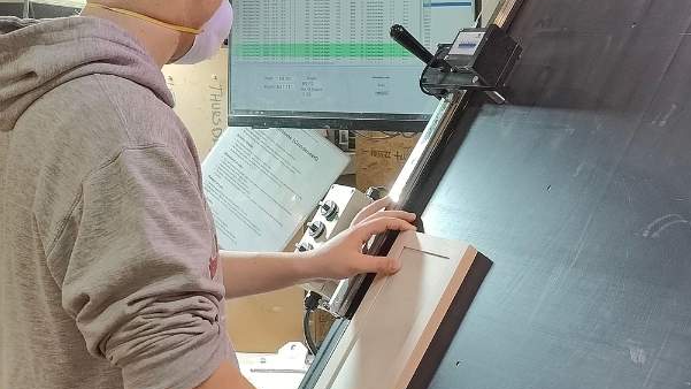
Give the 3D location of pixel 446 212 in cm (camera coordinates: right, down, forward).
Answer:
(13, 2, 128)

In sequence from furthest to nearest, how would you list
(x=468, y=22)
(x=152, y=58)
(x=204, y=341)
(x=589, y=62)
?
(x=468, y=22) → (x=589, y=62) → (x=152, y=58) → (x=204, y=341)

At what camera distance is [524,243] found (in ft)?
3.76

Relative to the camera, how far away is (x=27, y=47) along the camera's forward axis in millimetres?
985

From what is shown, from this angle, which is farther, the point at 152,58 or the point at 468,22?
the point at 468,22

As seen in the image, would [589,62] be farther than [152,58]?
Yes

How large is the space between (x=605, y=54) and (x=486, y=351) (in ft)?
1.36

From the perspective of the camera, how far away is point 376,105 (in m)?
2.03

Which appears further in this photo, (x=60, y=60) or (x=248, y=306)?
(x=248, y=306)

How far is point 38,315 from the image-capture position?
100 centimetres

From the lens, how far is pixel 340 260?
4.20ft

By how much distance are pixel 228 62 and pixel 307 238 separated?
69 centimetres

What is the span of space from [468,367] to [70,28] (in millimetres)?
549

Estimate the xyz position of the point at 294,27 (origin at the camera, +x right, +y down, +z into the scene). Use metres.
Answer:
(-0.11, -0.36, 2.12)

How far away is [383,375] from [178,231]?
1.20 ft

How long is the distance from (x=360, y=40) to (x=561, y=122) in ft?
2.84

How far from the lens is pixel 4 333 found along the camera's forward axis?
1070mm

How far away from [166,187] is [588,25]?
66 cm

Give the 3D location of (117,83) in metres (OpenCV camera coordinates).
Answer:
(-0.21, -0.10, 0.93)

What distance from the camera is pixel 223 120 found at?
267cm

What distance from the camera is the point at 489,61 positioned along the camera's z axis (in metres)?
1.36

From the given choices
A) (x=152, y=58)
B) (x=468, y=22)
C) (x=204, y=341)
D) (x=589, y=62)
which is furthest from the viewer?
(x=468, y=22)

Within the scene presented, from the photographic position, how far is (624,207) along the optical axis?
1061 mm
